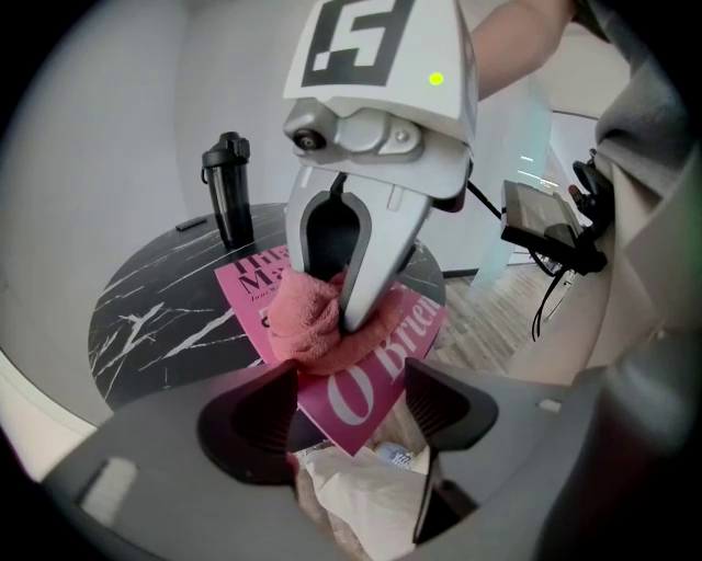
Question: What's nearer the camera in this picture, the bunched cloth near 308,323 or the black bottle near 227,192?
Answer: The bunched cloth

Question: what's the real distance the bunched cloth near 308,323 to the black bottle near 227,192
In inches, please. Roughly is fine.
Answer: 12 in

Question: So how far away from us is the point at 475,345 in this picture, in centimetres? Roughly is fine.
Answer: 90 cm

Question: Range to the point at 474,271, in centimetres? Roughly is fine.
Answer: 154 cm

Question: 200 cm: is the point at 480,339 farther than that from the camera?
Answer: Nope

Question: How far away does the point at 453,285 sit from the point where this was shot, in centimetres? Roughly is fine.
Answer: 144 cm

